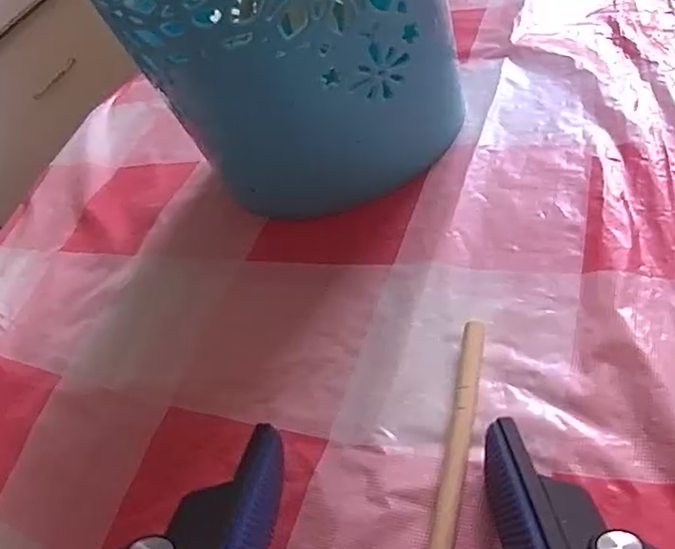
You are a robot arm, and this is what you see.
point 10,497 or point 236,533 nearer camera	point 236,533
3D dist point 23,69 to point 446,135	1213 mm
distance from camera to point 249,473	104 mm
point 23,69 z distance from camera	1084 mm
point 446,135 z-depth	197 mm
